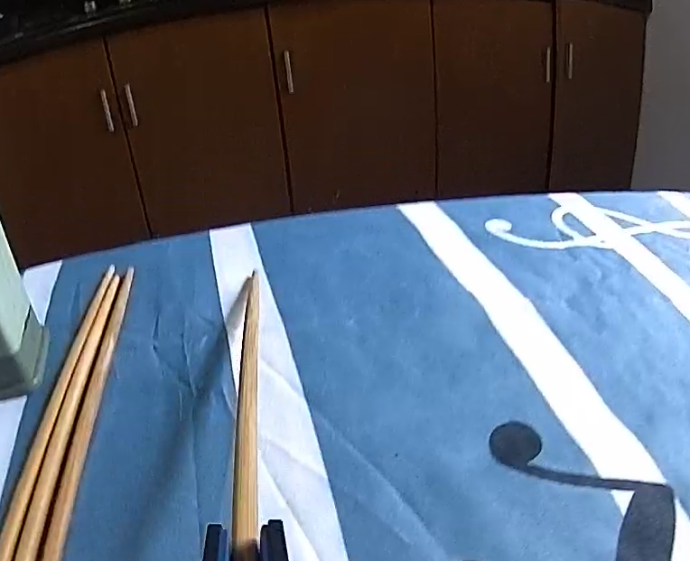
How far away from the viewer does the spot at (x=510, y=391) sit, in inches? Roughly 9.4in from the viewpoint.
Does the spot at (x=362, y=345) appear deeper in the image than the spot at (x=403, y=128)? No
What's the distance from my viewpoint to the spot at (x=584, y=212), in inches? About 16.0in from the camera.
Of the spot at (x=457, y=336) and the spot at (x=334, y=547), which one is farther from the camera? Probably the spot at (x=457, y=336).
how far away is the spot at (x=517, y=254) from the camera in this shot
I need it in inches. Looks like 13.7in.
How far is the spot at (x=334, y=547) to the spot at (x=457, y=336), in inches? About 5.2in, straight-line.
